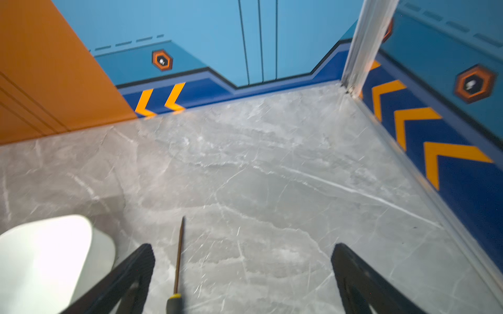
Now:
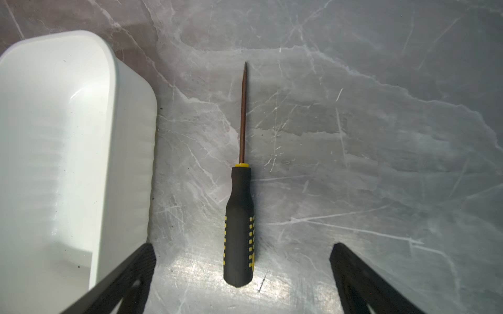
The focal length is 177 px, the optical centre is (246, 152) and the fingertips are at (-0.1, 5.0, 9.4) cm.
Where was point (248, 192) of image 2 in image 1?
out of view
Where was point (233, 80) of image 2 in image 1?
[174, 229]
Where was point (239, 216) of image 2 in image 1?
out of view
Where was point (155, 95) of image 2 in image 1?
[115, 247]
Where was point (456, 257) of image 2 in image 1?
out of view
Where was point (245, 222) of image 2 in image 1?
out of view
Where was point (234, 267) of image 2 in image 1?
out of view
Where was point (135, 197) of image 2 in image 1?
out of view
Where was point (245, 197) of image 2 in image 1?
out of view
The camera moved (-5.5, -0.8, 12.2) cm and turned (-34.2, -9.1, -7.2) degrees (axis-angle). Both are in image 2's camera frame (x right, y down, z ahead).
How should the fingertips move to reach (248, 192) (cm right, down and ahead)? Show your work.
In image 1: out of view, so can't triangulate
Depth ≈ 15.9 cm
Right of the camera ≈ 0.2 cm
Down from the camera ≈ 3.3 cm
From the fingertips = (right, down, depth) - fingertips = (0.2, 3.3, 15.9) - (-0.1, 5.0, 9.4) = (0.3, -1.7, 6.5) cm
Between the fingers? no
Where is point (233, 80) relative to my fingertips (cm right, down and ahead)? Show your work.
In image 1: (174, 229)
Lens distortion: small, but non-square pixels can throw off triangulation
Depth ≈ 18.5 cm
Right of the camera ≈ -1.5 cm
Down from the camera ≈ -7.1 cm
From the fingertips = (right, down, depth) - fingertips = (-1.5, -7.1, 18.5) - (-0.1, 5.0, 9.4) = (-1.4, -12.1, 9.1) cm
Between the fingers? no
